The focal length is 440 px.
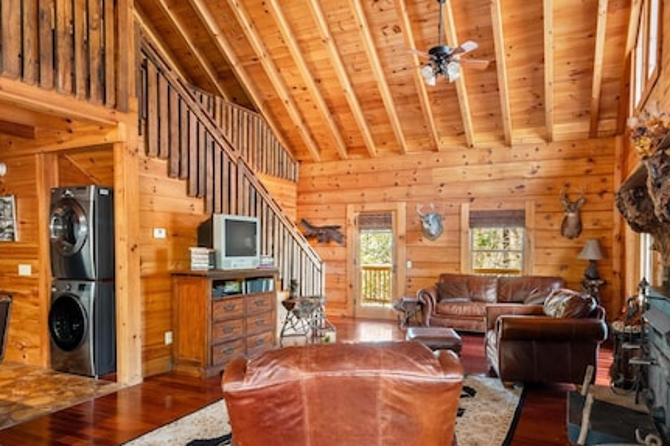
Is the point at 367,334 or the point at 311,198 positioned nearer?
the point at 367,334

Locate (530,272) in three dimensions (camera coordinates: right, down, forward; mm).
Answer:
(3198, 816, 6814)

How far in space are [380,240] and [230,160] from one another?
3.55 metres

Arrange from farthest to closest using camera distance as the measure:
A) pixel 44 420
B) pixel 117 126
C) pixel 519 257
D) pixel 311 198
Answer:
pixel 311 198, pixel 519 257, pixel 117 126, pixel 44 420

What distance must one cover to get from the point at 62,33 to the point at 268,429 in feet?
12.7

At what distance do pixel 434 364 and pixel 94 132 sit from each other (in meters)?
4.16

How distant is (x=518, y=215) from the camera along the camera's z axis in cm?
699

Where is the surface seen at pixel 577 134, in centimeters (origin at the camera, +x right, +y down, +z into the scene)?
(382, -138, 663)

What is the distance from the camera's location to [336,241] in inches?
336

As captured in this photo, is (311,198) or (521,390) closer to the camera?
(521,390)

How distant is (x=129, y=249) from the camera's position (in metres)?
4.31

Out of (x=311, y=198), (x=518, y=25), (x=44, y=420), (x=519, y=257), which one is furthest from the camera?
(x=311, y=198)

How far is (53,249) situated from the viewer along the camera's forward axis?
4590 millimetres

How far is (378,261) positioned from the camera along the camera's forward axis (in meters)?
8.29

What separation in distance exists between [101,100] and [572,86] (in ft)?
19.3

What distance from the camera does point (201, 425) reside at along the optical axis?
322cm

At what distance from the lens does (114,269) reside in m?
4.52

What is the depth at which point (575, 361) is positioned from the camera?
3.71m

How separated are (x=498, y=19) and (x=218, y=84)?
4619 millimetres

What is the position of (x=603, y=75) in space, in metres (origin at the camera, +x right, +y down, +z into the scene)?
(3.72, -2.02, 5.83)

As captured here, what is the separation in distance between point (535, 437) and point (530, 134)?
5.33m

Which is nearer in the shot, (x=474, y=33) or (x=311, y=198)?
(x=474, y=33)

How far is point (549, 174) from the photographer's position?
6813 millimetres
